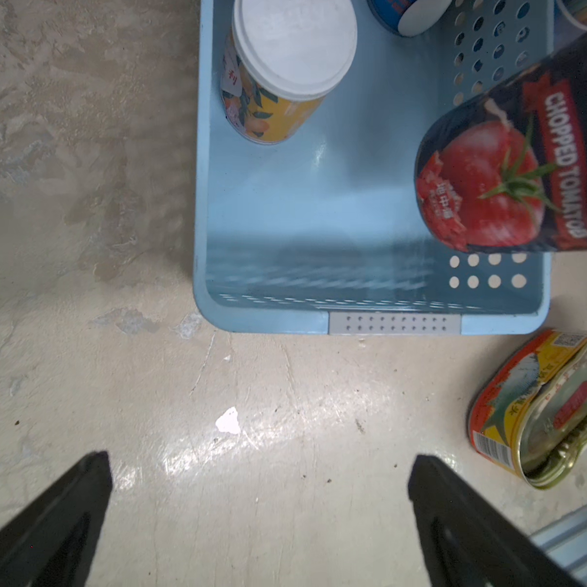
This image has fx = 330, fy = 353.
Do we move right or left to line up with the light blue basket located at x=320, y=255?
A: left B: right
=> B
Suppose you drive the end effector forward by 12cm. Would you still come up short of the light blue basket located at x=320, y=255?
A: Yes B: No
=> A
